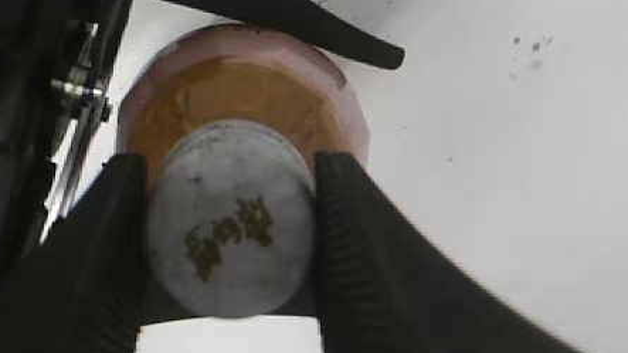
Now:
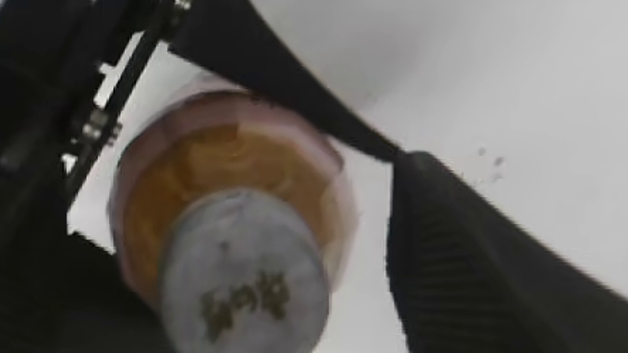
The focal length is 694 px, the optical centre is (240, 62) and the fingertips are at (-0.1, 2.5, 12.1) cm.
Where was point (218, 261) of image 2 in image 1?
[194, 197]
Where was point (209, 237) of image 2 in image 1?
[180, 175]
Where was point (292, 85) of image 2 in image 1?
[276, 7]
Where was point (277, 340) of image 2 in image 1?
[268, 267]
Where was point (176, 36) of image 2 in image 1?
out of view
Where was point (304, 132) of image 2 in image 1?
[294, 53]
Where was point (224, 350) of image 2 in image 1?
[217, 288]
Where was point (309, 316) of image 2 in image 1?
[297, 237]
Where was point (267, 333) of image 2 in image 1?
[257, 262]
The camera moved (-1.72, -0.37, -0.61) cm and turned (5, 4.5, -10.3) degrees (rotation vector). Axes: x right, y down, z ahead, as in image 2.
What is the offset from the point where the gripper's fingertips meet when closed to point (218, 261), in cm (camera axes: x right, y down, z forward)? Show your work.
Same point in image 1: (194, 197)
Lens distortion: small
With the camera's turn undone = (194, 197) rotated by (-5, -4.5, 10.3) degrees = (108, 247)
Parallax in x = 108 - 218 = -110 px
Pixels from centre = 108 - 240 = -132 px
Depth = (focal length * move right - pixels from centre * move ahead) / parallax = (694 * (-1.72) - (-132) * (-0.61)) / (-110) = (-1193.68 - 80.52) / (-110) = -1274.2 / (-110) = 11.6 cm
Right of the camera = (x - centre x) * depth / focal length = (218 - 240) * 11.6 / 694 = -0.4 cm
Down from the camera = (y - centre y) * depth / focal length = (261 - 62) * 11.6 / 694 = 3.3 cm
From the fingertips = (right, down, depth) - fingertips = (-0.4, 3.3, 11.6) - (-0.1, 2.5, 12.1) = (-0.3, 0.8, -0.5) cm
Between the fingers? yes
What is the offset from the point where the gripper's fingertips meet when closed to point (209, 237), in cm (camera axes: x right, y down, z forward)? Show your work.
Same point in image 1: (180, 175)
Lens distortion: small
With the camera's turn undone = (180, 175) rotated by (-5, -4.5, 10.3) degrees = (98, 222)
Parallax in x = 98 - 209 = -111 px
Pixels from centre = 98 - 240 = -142 px
Depth = (focal length * move right - pixels from centre * move ahead) / parallax = (694 * (-1.72) - (-142) * (-0.61)) / (-111) = (-1193.68 - 86.62) / (-111) = -1280.3 / (-111) = 11.5 cm
Right of the camera = (x - centre x) * depth / focal length = (209 - 240) * 11.5 / 694 = -0.5 cm
Down from the camera = (y - centre y) * depth / focal length = (237 - 62) * 11.5 / 694 = 2.9 cm
From the fingertips = (right, down, depth) - fingertips = (-0.5, 2.9, 11.5) - (-0.1, 2.5, 12.1) = (-0.4, 0.4, -0.6) cm
Between the fingers? yes
